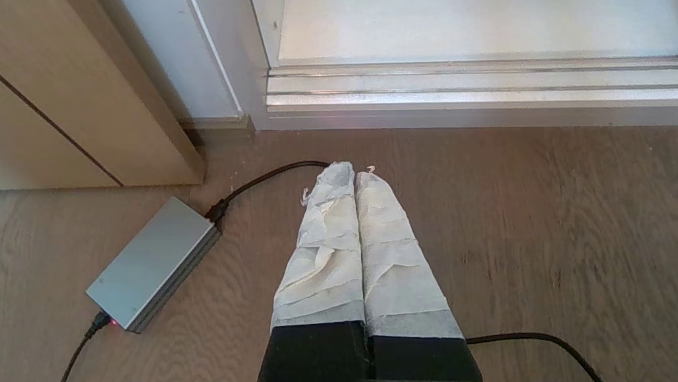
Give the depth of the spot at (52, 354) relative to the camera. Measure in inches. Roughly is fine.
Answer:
26 in
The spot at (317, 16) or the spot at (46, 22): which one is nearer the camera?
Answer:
the spot at (46, 22)
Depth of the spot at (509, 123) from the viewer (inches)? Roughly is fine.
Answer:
33 in
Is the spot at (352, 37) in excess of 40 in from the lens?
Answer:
no
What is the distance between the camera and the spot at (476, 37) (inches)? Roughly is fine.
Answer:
33 in
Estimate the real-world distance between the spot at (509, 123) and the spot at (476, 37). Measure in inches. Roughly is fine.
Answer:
7 in
